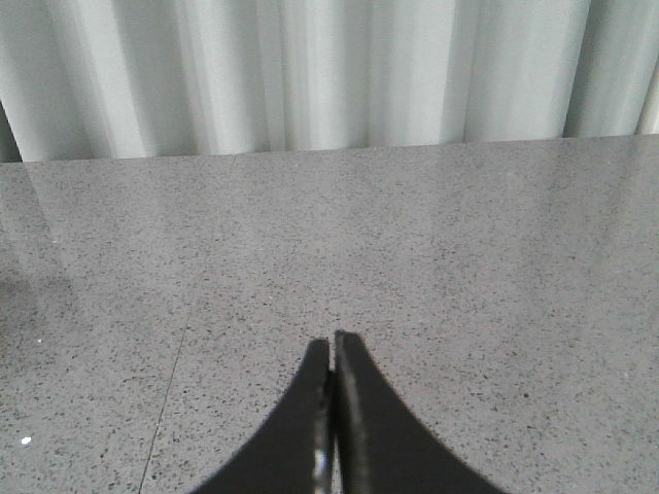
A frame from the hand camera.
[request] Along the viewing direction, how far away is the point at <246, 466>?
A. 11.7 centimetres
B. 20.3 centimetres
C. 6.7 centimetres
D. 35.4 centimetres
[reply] C
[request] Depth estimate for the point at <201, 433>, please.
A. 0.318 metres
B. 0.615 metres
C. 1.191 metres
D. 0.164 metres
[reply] A
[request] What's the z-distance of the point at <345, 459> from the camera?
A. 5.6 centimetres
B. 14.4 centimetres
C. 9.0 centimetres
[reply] C
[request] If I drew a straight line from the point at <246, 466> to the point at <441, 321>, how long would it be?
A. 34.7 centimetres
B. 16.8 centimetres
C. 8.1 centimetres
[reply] A
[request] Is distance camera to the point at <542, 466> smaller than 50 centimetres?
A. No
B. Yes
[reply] B
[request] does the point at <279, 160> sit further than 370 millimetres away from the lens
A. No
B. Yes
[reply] B
